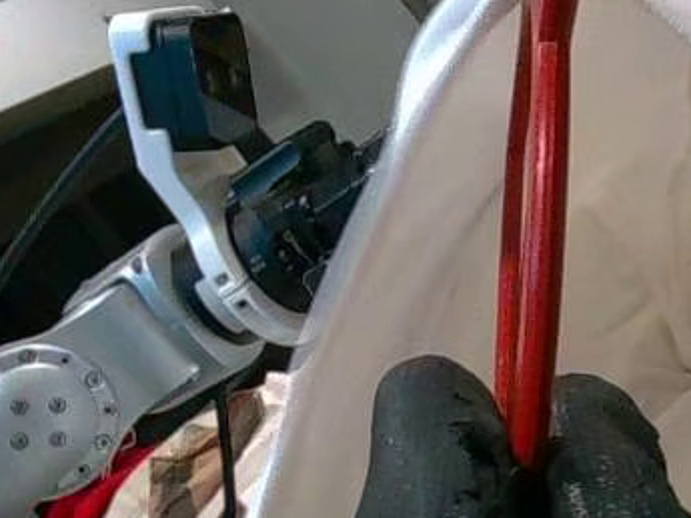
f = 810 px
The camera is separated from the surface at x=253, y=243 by 27.4 centimeters.
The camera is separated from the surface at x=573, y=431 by 7.6 centimeters.
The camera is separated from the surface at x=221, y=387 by 32.5 centimeters.
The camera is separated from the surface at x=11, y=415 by 28.9 centimeters.
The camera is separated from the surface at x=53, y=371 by 29.4 centimeters.
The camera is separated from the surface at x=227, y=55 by 27.6 centimeters.
